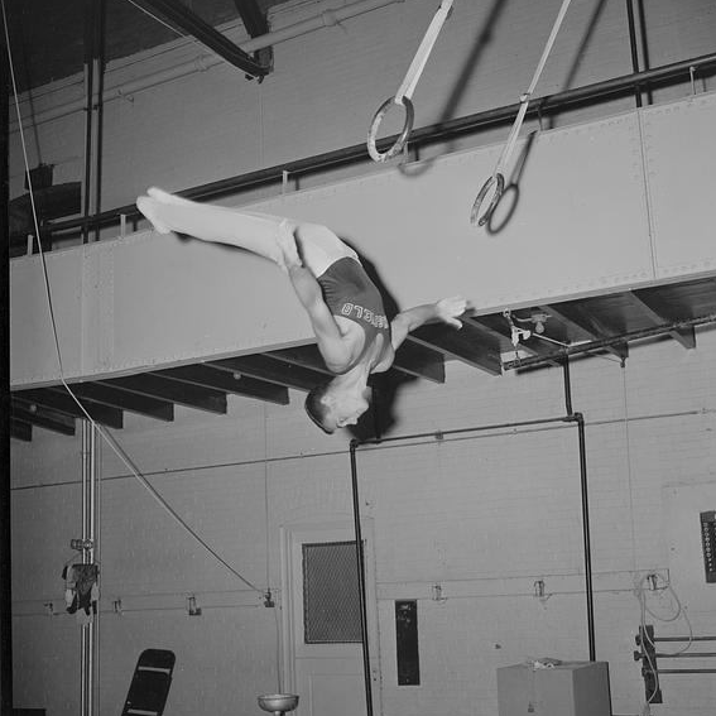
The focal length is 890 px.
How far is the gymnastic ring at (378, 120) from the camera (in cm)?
413.7
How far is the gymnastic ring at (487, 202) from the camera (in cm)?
458.6
